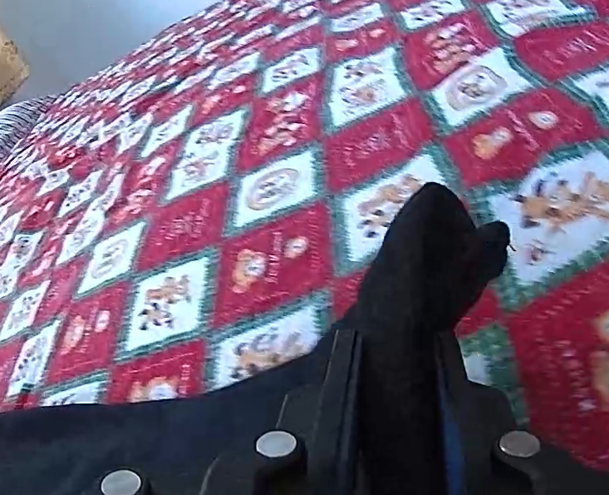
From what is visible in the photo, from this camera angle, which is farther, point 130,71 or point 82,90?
point 82,90

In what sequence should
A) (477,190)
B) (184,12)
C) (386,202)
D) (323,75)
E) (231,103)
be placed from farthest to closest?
(184,12), (231,103), (323,75), (386,202), (477,190)

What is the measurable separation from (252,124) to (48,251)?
1.109ft

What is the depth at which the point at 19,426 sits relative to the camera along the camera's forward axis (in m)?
0.35

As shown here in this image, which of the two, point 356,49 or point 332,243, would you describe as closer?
point 332,243

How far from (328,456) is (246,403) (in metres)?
0.18

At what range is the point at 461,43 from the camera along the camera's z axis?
0.47 m

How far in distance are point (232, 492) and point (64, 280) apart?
539mm

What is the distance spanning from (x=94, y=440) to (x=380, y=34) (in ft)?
1.76

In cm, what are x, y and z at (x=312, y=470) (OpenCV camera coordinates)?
(0.0, 3.6, 7.7)

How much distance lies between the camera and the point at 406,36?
1.796ft

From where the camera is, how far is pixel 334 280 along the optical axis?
0.31m

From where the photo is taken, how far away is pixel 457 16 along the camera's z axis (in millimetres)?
523

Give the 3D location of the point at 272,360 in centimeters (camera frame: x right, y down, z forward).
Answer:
(-1.9, 6.6, 29.3)

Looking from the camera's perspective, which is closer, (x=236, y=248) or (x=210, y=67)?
(x=236, y=248)

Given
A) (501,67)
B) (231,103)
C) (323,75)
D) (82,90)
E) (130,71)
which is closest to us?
(501,67)

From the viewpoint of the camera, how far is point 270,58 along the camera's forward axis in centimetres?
68.9

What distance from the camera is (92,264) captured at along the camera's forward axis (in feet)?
1.70

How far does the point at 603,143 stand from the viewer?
246mm

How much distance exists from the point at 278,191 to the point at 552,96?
234 mm

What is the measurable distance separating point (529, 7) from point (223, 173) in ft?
1.20

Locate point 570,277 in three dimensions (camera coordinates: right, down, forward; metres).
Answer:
(0.111, 0.014, 0.194)

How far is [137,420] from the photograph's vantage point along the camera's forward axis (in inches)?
11.59
